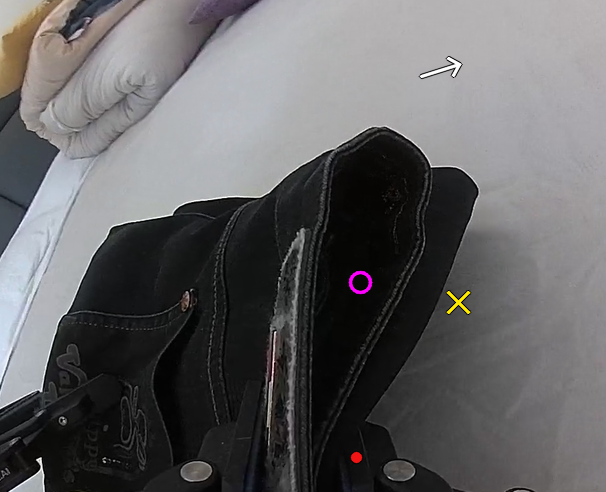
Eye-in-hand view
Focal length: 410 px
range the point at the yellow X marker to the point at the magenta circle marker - 6.8 centimeters
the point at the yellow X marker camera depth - 16.3 centimeters
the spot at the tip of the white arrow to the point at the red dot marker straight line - 24.7 centimeters
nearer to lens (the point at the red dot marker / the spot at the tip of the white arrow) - The point at the red dot marker
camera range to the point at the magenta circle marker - 11.7 centimeters
